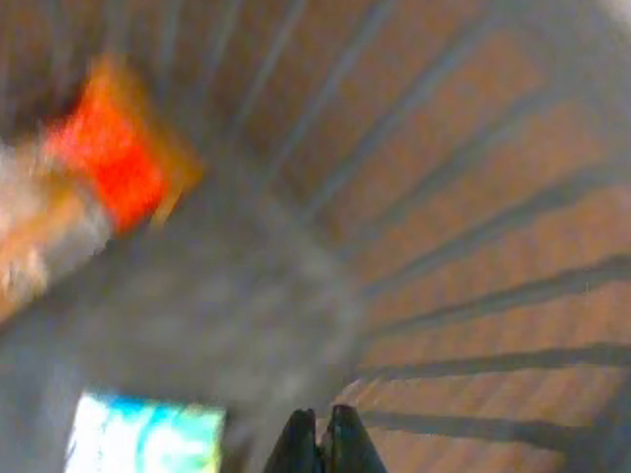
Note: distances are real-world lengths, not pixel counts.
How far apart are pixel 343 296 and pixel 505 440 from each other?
0.20m

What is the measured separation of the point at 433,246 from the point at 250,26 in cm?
14.8

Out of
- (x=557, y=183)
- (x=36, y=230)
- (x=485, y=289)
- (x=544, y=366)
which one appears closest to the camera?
(x=544, y=366)

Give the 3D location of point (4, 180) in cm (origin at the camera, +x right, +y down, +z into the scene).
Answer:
(-15.6, -2.8, 31.9)

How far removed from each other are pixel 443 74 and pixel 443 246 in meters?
0.09

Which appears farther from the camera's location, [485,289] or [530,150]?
[485,289]

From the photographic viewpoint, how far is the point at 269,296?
15.36 inches

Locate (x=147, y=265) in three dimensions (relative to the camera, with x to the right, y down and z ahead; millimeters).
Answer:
(-99, 17, 375)

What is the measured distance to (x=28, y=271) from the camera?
1.059 feet

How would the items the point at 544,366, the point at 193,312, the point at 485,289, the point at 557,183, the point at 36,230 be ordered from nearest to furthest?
the point at 544,366 → the point at 557,183 → the point at 485,289 → the point at 36,230 → the point at 193,312

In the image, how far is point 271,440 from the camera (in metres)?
0.37

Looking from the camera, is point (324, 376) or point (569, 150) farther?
point (324, 376)

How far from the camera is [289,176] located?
1.254 feet

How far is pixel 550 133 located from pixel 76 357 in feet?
0.89

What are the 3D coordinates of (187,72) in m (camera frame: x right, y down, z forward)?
(-0.078, -0.100, 0.385)

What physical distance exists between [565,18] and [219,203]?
0.798 feet

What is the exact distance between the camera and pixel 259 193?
404 mm

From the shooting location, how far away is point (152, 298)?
0.37 metres

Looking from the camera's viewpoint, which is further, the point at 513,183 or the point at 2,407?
the point at 2,407

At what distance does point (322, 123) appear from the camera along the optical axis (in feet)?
1.09

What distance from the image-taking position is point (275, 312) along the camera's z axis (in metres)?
0.39

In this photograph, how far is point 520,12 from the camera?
0.712 ft
